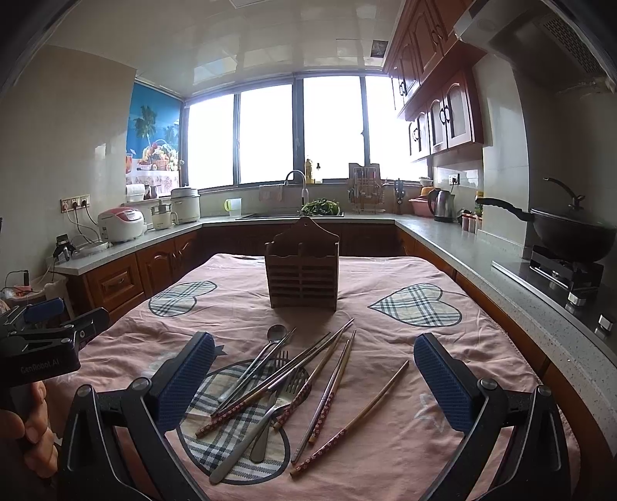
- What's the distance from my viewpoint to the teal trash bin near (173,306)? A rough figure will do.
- I can't answer that: there isn't a teal trash bin in the photo.
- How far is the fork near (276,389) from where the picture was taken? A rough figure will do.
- From where the picture was taken, the fork near (276,389) is about 0.27m away.
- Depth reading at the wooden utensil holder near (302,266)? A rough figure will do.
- The camera is separated from the wooden utensil holder near (302,266) by 0.47m.
